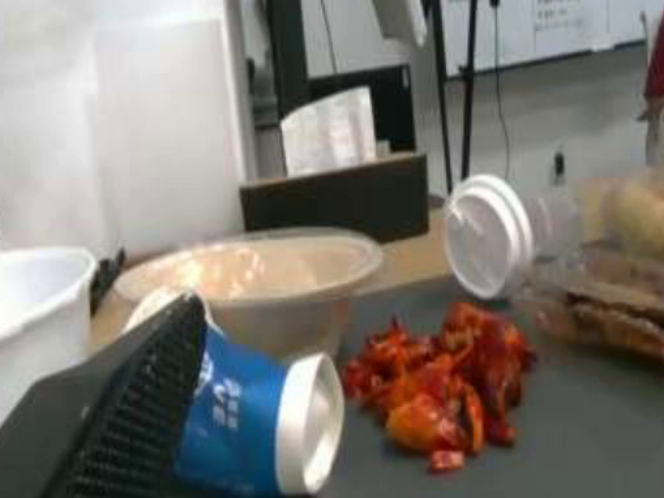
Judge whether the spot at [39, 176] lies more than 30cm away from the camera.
Yes.

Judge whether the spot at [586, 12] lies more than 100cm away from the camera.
Yes.

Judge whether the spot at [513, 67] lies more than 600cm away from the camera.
No.

